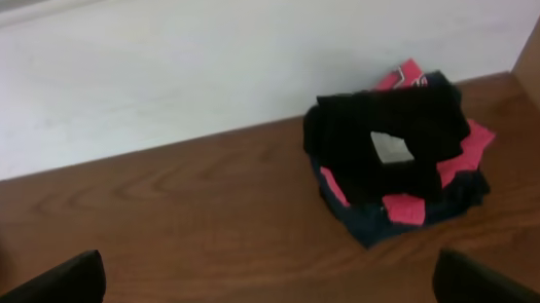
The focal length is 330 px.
For my lab report, what is the width of the black garment at (415, 113)? No need to be exact. Tell me briefly. roughly 222 mm
Estimate depth: the black garment at (415, 113). No need to be exact. Tell me briefly. I'd say 524 mm.
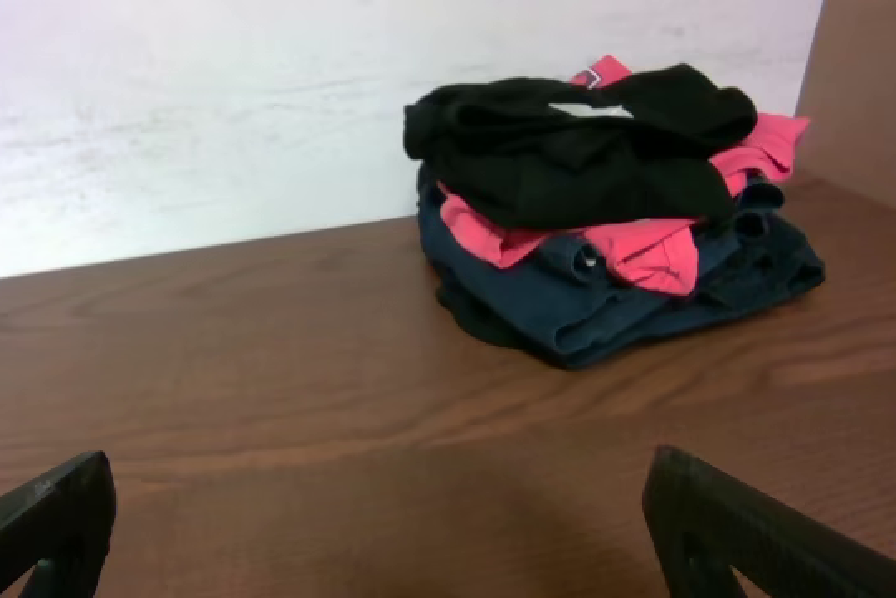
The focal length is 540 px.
Estimate depth: the black garment at (555, 171). No need to be exact. Tell me briefly. I'd say 339 mm.
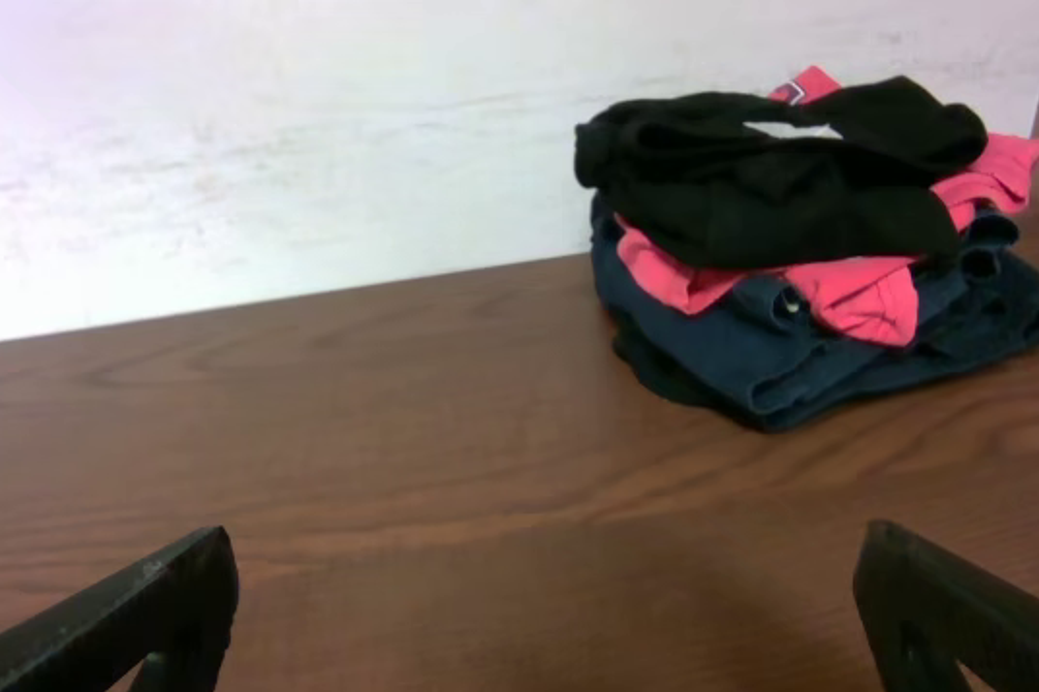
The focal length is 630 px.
Estimate depth: the navy garment at (743, 359). No need to be exact. Tell me briefly. I'd say 347 mm.
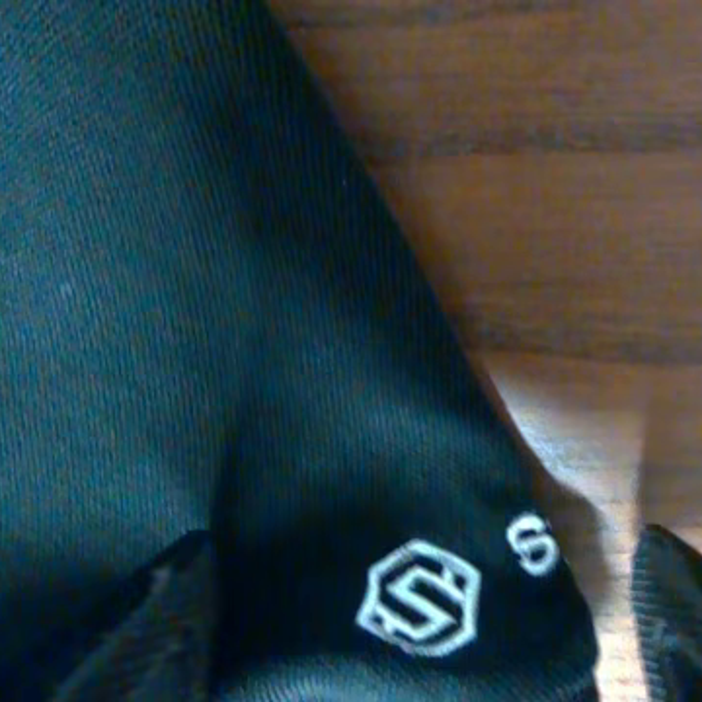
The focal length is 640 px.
Estimate depth: the small white logo at (420, 603). No need to be exact. Tell me briefly. I'd say 96 mm.
